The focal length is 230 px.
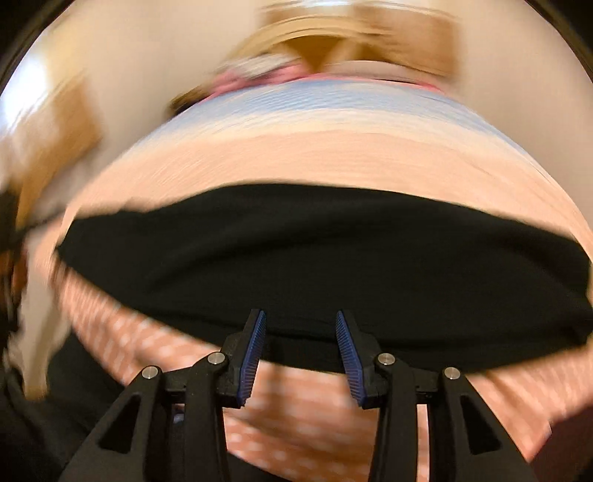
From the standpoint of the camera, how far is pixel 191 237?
21.8 cm

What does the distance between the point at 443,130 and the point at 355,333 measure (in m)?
0.585

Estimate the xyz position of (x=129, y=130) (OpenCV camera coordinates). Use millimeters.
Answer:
(-1422, -1052, 1299)

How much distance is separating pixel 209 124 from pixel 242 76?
0.781 meters

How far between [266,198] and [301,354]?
147mm

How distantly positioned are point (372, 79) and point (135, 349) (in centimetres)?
163.7

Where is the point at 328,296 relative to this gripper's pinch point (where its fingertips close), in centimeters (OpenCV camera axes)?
(2.0, -0.7, 3.0)

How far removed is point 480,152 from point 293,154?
40.8 cm

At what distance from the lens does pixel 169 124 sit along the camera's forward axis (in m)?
0.882

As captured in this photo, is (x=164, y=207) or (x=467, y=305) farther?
(x=164, y=207)

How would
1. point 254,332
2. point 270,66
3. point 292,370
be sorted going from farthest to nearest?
point 270,66
point 292,370
point 254,332

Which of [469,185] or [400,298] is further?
[469,185]

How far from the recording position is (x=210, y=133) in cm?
54.2

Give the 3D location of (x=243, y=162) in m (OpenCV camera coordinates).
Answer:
(-0.088, -0.147, 0.333)

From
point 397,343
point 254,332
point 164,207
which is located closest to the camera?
point 254,332

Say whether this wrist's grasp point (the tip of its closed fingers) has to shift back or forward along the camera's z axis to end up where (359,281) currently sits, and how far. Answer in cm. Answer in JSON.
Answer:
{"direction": "forward", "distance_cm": 2.9}

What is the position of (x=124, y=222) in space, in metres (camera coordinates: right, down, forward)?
(-0.267, -0.050, 0.272)

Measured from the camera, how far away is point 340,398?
13.1cm

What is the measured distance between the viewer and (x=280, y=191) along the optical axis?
222mm

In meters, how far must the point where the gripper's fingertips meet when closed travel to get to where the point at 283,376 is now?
0.053

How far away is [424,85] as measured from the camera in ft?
3.452

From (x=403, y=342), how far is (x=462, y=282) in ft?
0.237

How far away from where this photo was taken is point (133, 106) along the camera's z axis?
1240mm

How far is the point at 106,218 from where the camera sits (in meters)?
0.300

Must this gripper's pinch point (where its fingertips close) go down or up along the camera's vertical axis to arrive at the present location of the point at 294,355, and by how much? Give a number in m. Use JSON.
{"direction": "down", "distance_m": 0.033}

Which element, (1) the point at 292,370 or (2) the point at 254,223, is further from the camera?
(2) the point at 254,223

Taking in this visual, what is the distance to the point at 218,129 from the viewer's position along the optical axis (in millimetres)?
552
